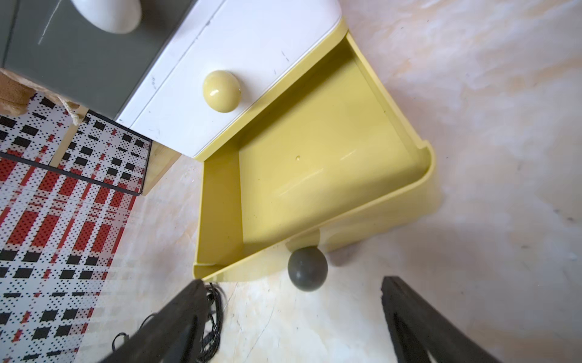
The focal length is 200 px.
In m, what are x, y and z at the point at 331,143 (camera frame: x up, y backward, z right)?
(0.033, -0.204, 0.038)

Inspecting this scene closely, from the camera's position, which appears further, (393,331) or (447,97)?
(447,97)

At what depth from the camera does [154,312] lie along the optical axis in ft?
1.031

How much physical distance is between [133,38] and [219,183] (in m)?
0.143

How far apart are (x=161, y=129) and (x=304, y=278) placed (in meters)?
0.179

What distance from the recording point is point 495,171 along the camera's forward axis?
126 mm

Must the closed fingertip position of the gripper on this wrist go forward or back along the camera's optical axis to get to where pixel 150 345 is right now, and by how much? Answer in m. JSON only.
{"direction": "back", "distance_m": 0.030}

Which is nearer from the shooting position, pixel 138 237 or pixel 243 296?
pixel 243 296

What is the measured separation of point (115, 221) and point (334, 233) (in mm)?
711

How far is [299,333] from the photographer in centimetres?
16.6

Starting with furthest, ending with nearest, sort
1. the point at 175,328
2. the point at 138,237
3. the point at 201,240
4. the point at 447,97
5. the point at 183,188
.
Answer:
the point at 138,237 > the point at 183,188 > the point at 201,240 > the point at 447,97 > the point at 175,328

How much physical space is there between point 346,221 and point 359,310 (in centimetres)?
7.1

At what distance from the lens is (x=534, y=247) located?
106mm

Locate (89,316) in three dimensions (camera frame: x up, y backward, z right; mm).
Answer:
(-326, -513, -512)

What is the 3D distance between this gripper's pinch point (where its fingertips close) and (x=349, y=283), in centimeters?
7.9

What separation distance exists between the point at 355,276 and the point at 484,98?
15.0cm

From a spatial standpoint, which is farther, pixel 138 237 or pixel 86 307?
pixel 86 307

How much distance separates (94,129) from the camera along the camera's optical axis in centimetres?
59.1

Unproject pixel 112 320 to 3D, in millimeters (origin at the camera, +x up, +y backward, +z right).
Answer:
(-260, -398, -355)

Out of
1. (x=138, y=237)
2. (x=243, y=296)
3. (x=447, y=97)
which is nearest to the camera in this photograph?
(x=447, y=97)

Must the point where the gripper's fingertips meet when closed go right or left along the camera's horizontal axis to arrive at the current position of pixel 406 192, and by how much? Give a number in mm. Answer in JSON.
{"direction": "right", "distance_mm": 55}

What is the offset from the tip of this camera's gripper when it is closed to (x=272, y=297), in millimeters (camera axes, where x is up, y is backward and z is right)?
(-55, -99, -21)

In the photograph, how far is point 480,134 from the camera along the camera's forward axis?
0.136 meters

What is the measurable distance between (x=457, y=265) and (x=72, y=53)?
27.9 cm

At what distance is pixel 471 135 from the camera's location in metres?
0.139

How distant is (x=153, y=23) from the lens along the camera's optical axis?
13.0 cm

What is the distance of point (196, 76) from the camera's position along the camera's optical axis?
0.159 metres
